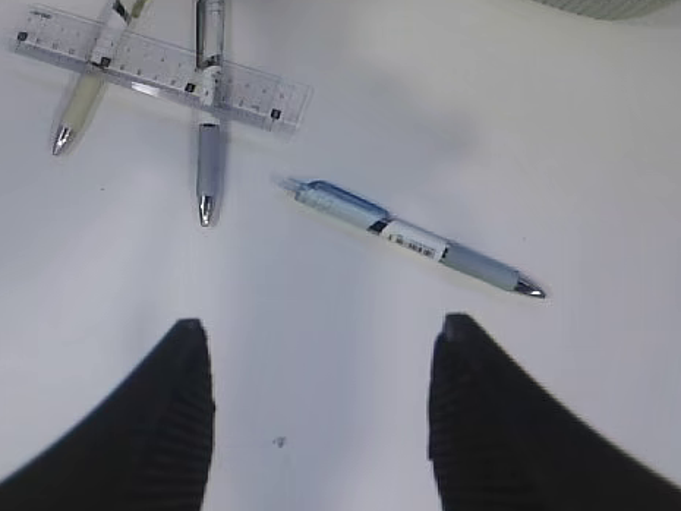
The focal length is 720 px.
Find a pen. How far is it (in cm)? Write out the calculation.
Location: (321, 195)
Endpoints: (285, 180), (543, 292)
Apparent size = sqrt((543 - 285)^2 + (292 - 180)^2) = 281 px
Real size: about 14.7 cm
Distance from the camera = focal length * real size / apparent size = 720 * 14.7 / 281 = 37.7 cm
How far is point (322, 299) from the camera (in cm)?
37.7
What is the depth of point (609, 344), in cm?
36.6
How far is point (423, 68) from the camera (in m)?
0.40
